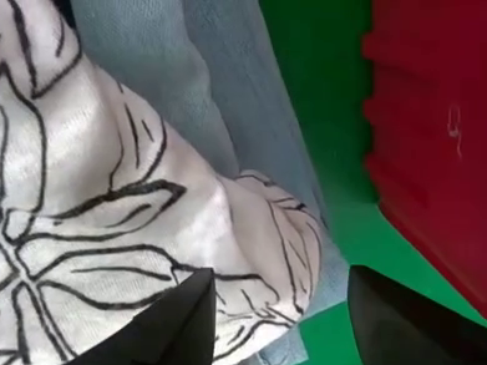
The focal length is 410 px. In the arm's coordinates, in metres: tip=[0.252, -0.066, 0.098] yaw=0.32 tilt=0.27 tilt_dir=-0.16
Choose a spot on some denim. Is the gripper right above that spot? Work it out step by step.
Denim: at (216, 112)
Where the gripper would land: (265, 270)
Error right in the picture ~ -0.006 m
Error up in the picture ~ 0.038 m
Picture right, in the arm's axes = (cos(yaw), sin(yaw)) = (cos(0.32), sin(0.32)) = (0.949, 0.315)
Picture up, in the arm's axes = (-sin(yaw), cos(yaw)) = (-0.315, 0.949)
Move = error right * picture right + error up * picture up = -0.006 * (0.949, 0.315) + 0.038 * (-0.315, 0.949) = (-0.018, 0.034) m
Target = tip + move = (0.252, -0.066) + (-0.018, 0.034) = (0.234, -0.032) m
Distance to move = sqrt((-0.018)**2 + 0.034**2) = 0.038 m
Lined up (within 0.02 m)? 0.038 >= 0.02, so no
